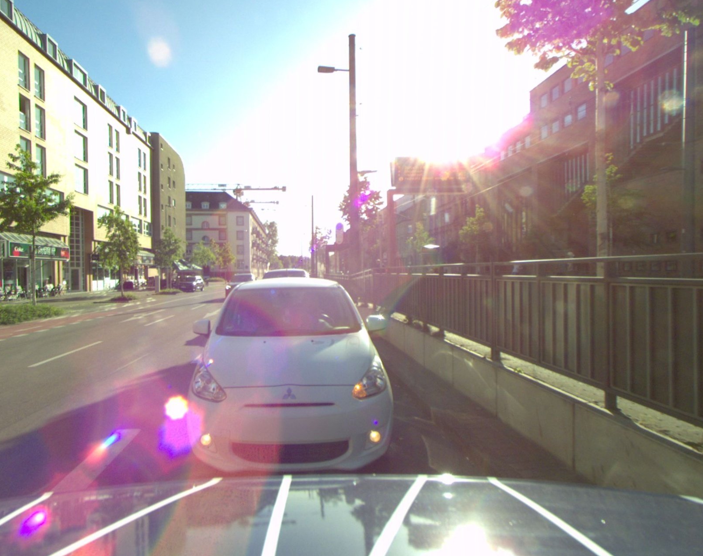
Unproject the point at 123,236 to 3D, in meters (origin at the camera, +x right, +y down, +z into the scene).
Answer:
(-15.52, -2.83, 24.85)

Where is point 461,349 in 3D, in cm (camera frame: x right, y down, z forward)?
(120, 82, 489)

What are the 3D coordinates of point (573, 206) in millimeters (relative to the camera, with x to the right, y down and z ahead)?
(22098, -7320, 45277)

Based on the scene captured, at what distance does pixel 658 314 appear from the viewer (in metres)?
2.40

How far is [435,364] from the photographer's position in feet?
17.7

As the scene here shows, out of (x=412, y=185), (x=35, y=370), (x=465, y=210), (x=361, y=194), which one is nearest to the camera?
(x=35, y=370)

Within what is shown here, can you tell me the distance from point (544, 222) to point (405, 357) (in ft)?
150

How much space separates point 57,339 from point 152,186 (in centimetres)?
4251

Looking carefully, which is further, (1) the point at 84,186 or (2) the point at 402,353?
(1) the point at 84,186

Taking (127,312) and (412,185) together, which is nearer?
(412,185)

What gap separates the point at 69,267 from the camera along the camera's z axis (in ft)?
100

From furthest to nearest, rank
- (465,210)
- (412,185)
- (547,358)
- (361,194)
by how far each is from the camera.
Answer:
(465,210), (361,194), (412,185), (547,358)

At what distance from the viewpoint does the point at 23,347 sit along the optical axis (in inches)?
355

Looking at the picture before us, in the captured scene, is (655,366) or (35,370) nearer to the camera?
(655,366)

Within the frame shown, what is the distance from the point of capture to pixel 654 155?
3733cm

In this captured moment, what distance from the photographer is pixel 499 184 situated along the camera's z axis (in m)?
55.3

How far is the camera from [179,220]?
186ft

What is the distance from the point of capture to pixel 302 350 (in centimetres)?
344

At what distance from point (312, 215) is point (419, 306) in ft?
126

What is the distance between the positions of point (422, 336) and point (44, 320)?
663 inches

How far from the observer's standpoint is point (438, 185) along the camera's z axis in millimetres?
8951

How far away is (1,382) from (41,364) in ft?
4.15

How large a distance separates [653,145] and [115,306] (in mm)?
42271
